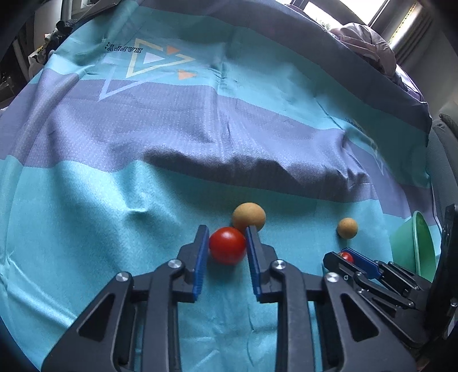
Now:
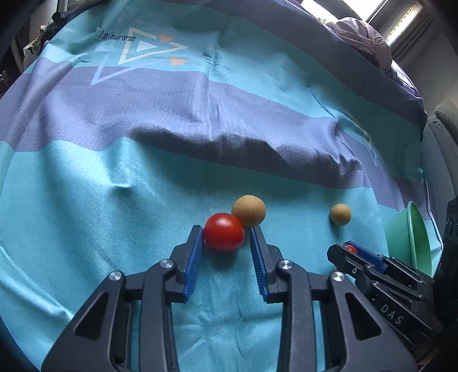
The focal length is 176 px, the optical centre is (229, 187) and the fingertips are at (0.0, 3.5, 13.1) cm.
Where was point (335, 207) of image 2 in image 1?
[342, 222]
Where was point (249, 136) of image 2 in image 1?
[260, 156]
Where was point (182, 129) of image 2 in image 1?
[195, 151]
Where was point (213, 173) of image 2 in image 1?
[226, 194]
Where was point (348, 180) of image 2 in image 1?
[355, 194]
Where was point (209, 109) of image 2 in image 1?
[220, 127]
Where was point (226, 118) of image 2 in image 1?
[237, 138]
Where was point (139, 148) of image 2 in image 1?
[153, 170]
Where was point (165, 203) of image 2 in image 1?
[180, 223]
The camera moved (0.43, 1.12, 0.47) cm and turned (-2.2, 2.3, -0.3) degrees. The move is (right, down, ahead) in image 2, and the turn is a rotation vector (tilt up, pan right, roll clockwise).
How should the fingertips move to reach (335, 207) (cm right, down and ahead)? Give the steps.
Same point in image 1: (342, 222)
Lens distortion: too large to triangulate
Depth ~ 17.6 cm
Right of the camera ~ 12.3 cm
Down from the camera ~ 2.4 cm
From the fingertips = (right, down, depth) - fingertips = (12.3, 2.4, 17.6) - (0.0, 3.5, 13.1) = (12.3, -1.1, 4.5) cm
Between the fingers? no
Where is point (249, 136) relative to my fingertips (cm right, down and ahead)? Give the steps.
Same point in image 1: (260, 156)
Lens distortion: too large to triangulate
Depth ~ 14.4 cm
Right of the camera ~ 1.7 cm
Down from the camera ~ -4.4 cm
From the fingertips = (right, down, depth) - fingertips = (1.7, -4.4, 14.4) - (0.0, 3.5, 13.1) = (1.7, -7.9, 1.3) cm
Between the fingers? no
